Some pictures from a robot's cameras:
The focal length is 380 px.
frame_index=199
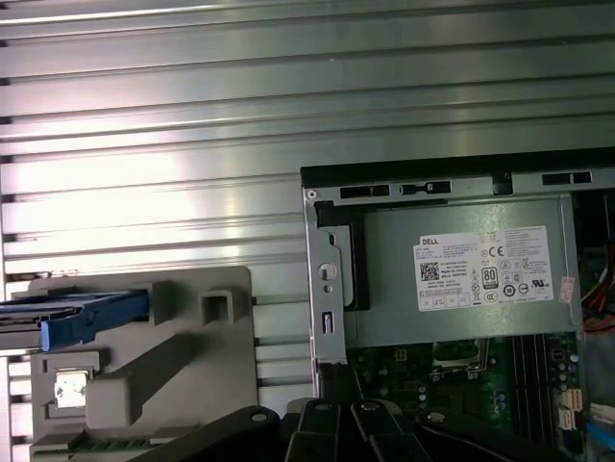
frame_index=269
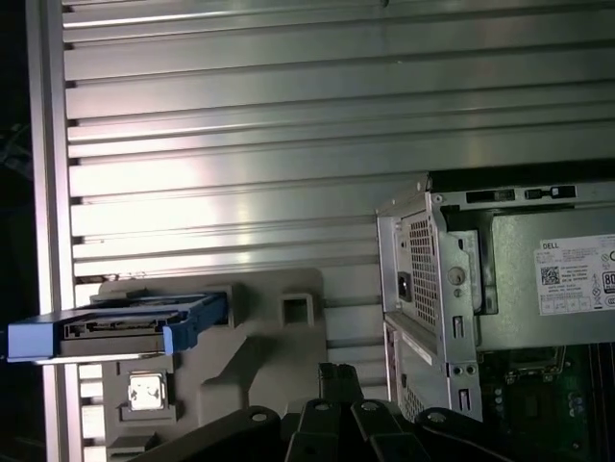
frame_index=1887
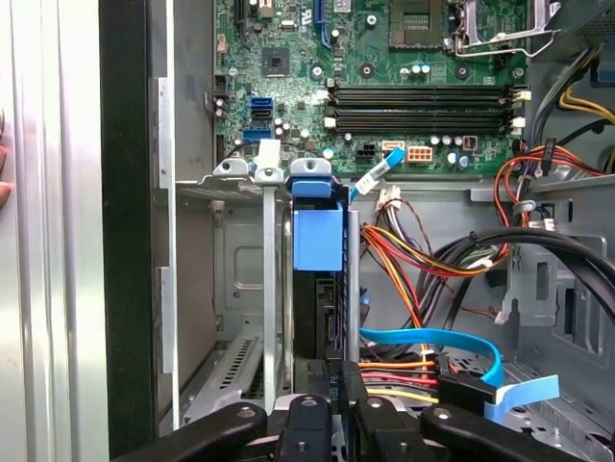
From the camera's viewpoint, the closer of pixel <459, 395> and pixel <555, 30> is pixel <459, 395>.
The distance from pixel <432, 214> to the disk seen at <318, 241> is 17.9 cm.
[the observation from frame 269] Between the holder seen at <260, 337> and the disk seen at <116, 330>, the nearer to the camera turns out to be the disk.
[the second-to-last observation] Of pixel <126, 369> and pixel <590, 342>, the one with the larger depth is pixel <126, 369>.
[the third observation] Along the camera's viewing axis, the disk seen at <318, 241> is 16.4 cm out.
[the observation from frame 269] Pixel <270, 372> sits 36.5 cm from the camera.
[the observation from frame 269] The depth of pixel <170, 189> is 37.9 cm.
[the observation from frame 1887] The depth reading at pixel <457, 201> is 31.1 cm.
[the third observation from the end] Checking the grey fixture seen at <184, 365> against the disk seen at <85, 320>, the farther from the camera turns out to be the grey fixture.
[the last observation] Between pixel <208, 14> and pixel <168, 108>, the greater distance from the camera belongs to pixel <208, 14>.
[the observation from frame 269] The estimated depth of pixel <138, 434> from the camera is 35.7 cm.
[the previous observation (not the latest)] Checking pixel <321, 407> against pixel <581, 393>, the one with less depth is pixel <321, 407>.
